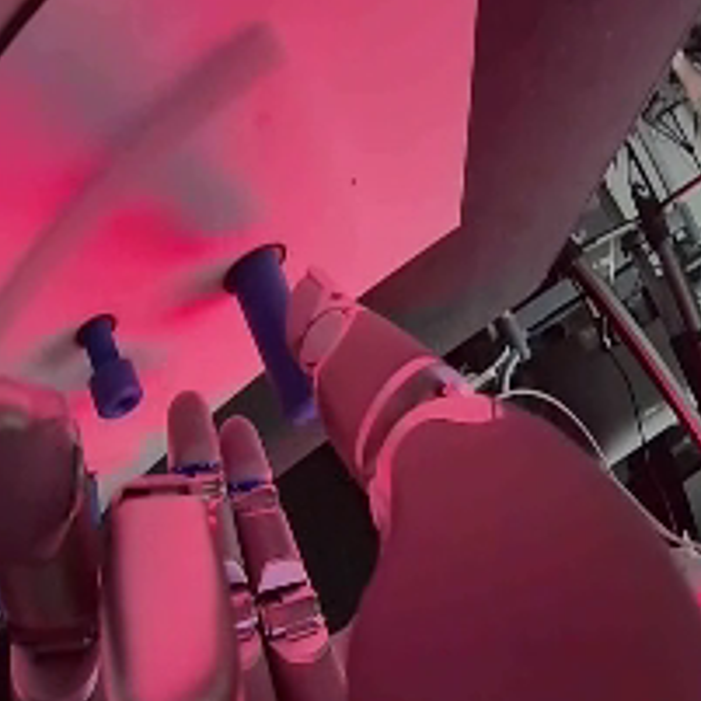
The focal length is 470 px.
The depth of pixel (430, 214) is 22.3 centimetres.
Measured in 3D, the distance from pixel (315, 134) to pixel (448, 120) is 5.8 centimetres.
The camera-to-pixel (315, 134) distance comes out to 12.6 centimetres.
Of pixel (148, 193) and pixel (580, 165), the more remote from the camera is pixel (580, 165).
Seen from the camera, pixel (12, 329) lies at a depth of 10.2 centimetres.
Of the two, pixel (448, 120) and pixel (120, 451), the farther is pixel (120, 451).
